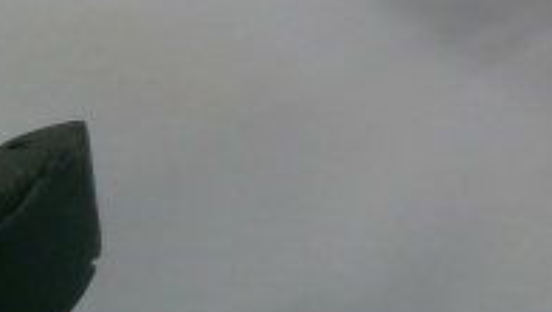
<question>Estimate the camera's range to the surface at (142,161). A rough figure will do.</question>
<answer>0.18 meters</answer>
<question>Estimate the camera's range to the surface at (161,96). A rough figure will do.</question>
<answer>0.20 meters</answer>
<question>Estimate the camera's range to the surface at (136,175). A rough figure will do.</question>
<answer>0.18 meters</answer>
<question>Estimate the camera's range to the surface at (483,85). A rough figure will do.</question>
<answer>0.21 meters</answer>
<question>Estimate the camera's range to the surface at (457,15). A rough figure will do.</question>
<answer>0.23 meters</answer>
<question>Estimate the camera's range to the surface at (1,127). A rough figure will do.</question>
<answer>0.19 meters</answer>
